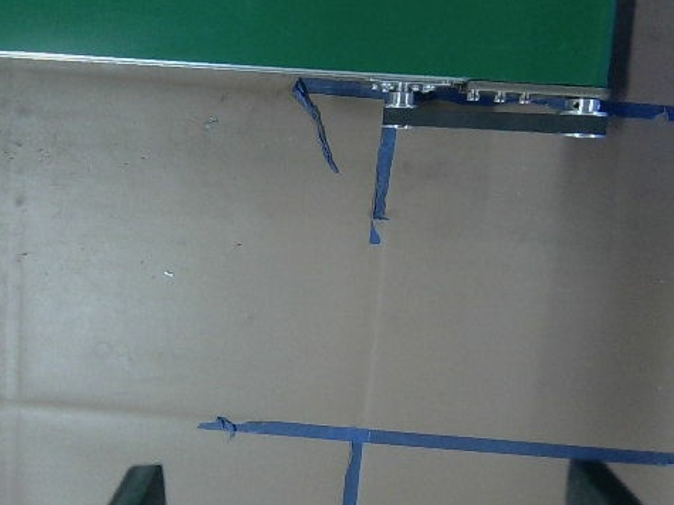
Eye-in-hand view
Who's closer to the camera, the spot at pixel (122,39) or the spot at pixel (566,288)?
the spot at pixel (122,39)
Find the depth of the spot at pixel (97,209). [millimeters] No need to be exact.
443 millimeters
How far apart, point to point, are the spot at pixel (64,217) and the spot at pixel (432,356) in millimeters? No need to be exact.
270 millimeters
